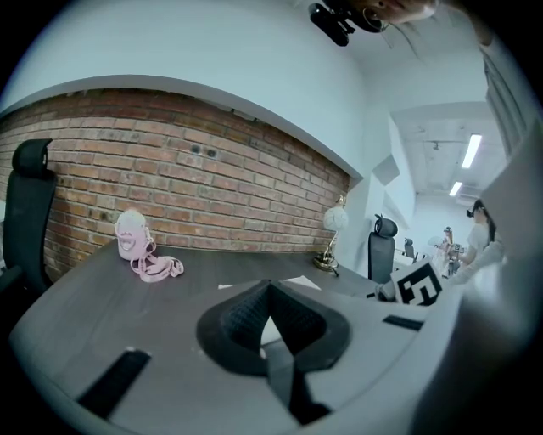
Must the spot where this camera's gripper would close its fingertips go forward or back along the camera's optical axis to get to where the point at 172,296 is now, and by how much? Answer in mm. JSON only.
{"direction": "forward", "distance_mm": 133}

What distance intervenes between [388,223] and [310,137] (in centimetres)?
88.1

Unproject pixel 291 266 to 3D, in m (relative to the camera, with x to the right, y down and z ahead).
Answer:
(0.100, 0.244, 0.607)

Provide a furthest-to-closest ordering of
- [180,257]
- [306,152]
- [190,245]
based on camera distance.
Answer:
1. [306,152]
2. [190,245]
3. [180,257]

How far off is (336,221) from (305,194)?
0.937ft

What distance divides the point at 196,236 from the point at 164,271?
0.793 ft

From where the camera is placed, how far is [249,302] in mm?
69

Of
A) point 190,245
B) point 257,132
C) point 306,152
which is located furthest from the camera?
point 306,152

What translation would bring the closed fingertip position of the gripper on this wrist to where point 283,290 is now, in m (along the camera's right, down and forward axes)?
(0.001, -0.004, -0.030)

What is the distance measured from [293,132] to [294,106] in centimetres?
13.3

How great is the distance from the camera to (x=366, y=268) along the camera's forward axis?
103.1 cm

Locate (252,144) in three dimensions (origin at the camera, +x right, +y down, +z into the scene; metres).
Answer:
(-0.094, -0.360, 0.585)

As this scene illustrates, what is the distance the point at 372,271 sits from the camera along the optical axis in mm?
722

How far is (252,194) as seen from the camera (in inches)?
24.81

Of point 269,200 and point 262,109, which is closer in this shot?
point 262,109

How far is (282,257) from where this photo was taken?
70.5 centimetres

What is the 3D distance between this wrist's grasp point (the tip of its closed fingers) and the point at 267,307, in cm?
2.9

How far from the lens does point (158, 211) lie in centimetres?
43.8

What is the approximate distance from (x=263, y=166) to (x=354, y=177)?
0.82m

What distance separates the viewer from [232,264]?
0.50 metres

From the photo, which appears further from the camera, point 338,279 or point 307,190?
point 307,190

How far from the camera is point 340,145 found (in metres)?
0.70

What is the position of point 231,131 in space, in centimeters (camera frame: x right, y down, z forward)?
(-18.9, -40.5, 52.3)

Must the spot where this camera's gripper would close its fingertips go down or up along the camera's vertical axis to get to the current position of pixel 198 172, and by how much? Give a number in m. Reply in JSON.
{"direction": "up", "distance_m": 0.245}

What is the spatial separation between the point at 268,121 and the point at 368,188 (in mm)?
878

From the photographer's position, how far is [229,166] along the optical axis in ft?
1.82

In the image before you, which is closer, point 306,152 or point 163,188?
point 163,188
